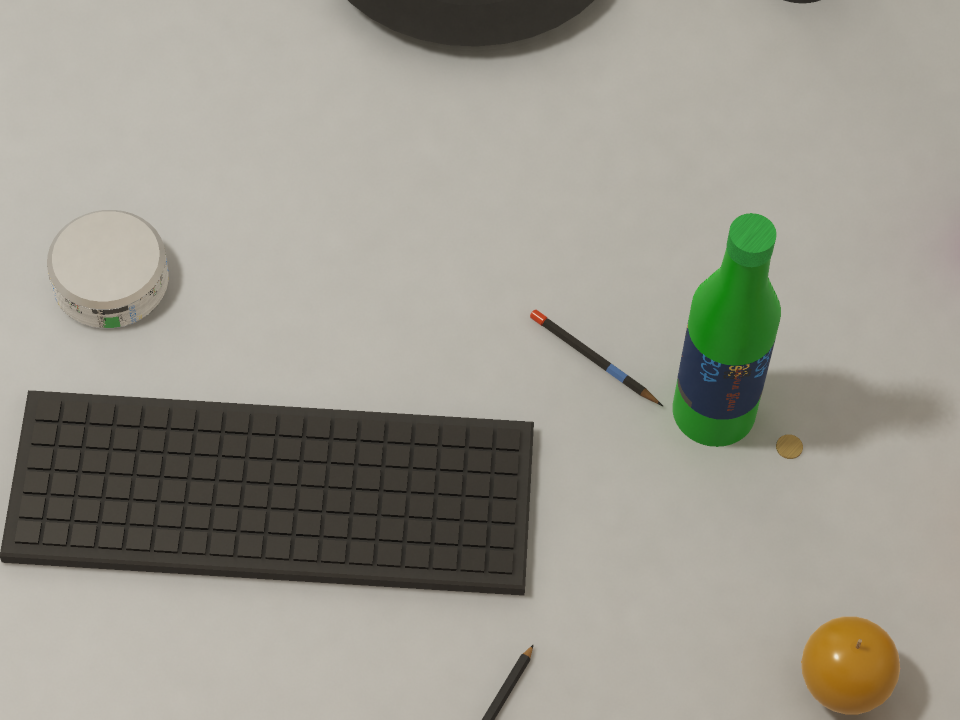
Roughly how far is the pencil at <592, 355> from pixel <144, 321> in the actual scene in cm? Roughly is fine. Just the number.

33

What depth would a depth sensor at the camera report for the pencil at <592, 355> in cm? Roughly is fine. Just the number.

178

From the camera's point of view, is the bottle at <729, 339> more than 90 cm away?

yes

